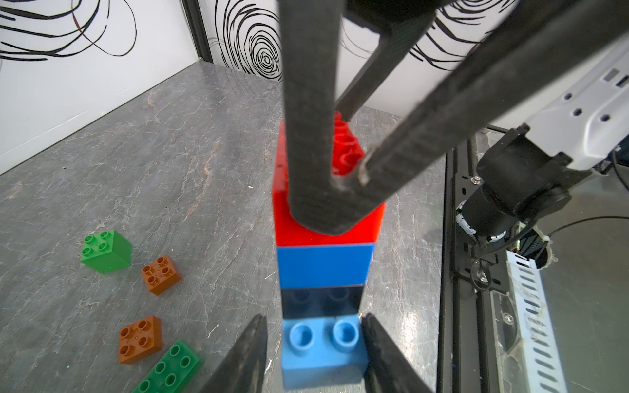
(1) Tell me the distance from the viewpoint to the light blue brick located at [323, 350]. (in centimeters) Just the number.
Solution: 8.0
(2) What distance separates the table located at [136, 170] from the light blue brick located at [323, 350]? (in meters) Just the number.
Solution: 0.454
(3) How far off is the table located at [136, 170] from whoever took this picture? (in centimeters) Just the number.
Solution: 39.0
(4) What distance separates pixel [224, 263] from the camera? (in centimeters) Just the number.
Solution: 30.1
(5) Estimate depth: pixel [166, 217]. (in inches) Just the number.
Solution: 13.3
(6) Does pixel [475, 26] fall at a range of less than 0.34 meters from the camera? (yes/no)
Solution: no
